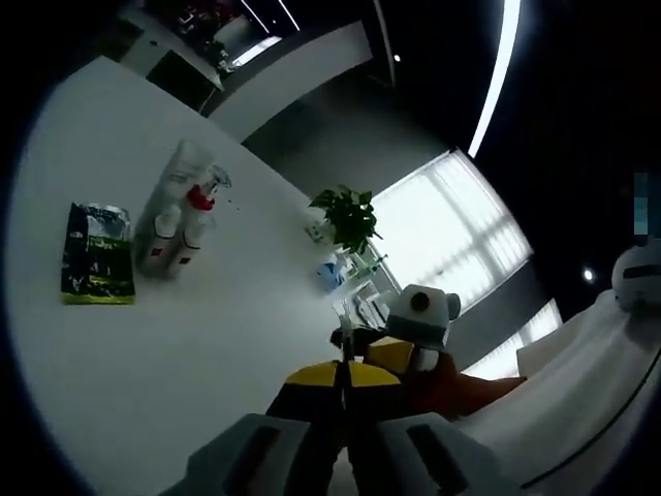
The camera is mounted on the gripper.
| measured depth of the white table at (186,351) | 21.7 centimetres |
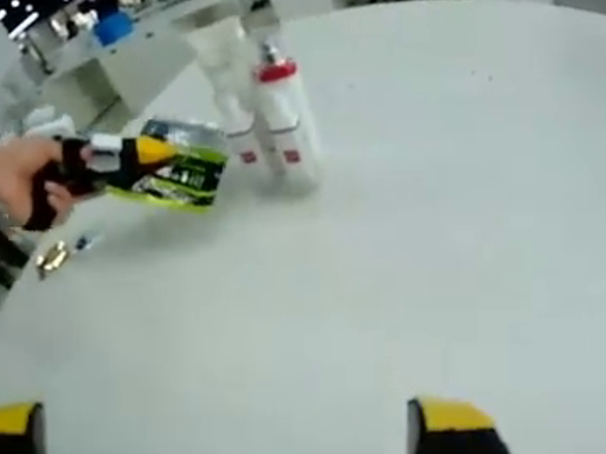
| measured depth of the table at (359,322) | 25.4 centimetres |
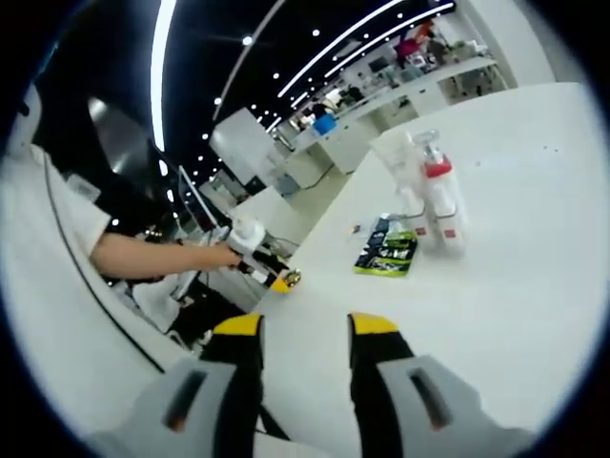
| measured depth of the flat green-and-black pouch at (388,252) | 33.3 centimetres |
